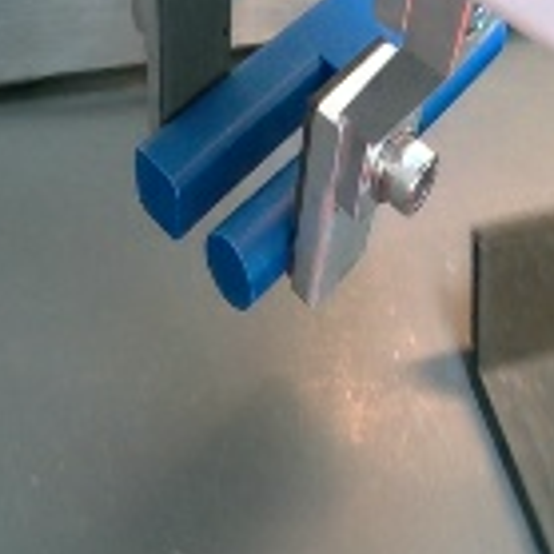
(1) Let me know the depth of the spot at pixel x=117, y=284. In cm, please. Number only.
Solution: 24.2
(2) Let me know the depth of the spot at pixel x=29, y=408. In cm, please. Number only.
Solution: 21.2
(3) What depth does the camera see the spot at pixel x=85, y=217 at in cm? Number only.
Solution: 25.6
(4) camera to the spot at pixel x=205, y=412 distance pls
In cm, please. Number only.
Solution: 22.1
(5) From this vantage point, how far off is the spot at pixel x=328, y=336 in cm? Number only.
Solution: 24.4
